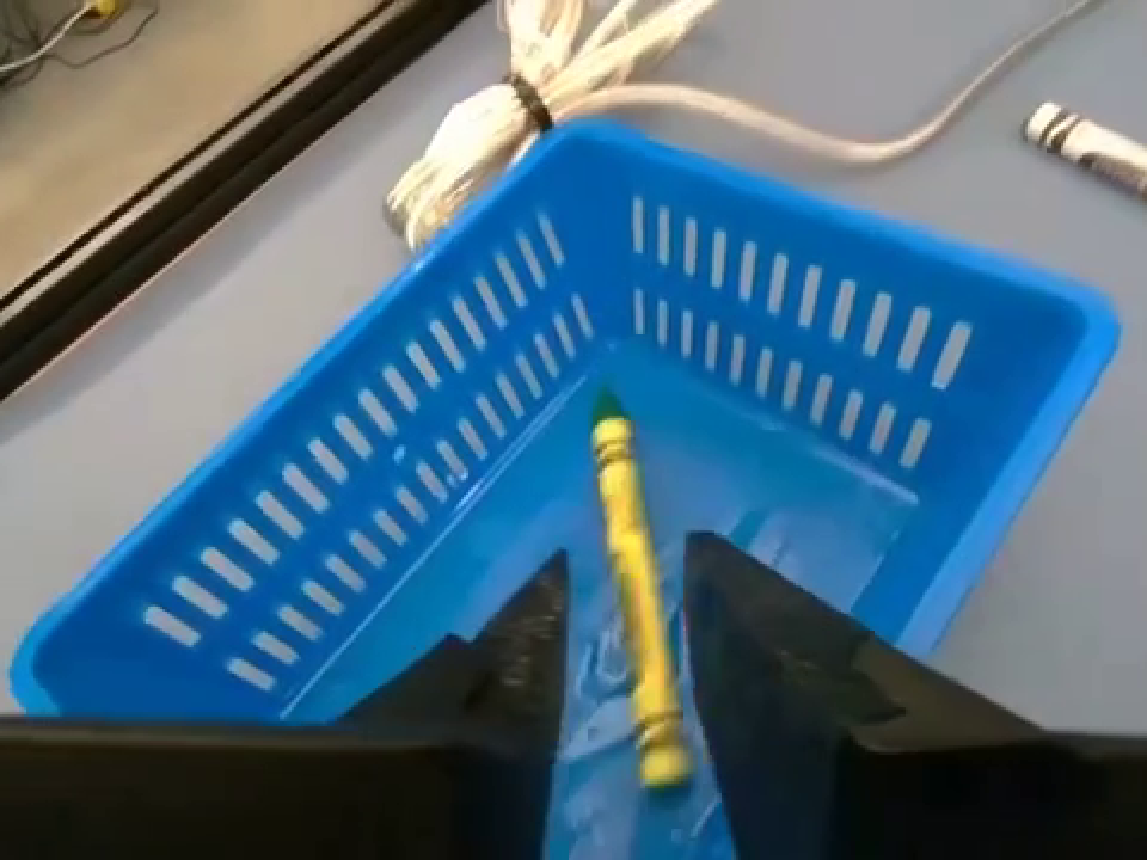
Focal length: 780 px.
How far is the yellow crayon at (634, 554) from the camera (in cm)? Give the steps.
Physical size: about 9.0 cm
Endpoints: (611, 394), (668, 789)
Size in the image = sqrt((668 - 611)^2 + (789 - 394)^2) = 399 px
Depth = focal length * physical size / size in the image = 780 * 9.0 / 399 = 17.6 cm
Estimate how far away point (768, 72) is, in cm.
25.3
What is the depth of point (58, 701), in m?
0.121
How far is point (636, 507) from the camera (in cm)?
17.0
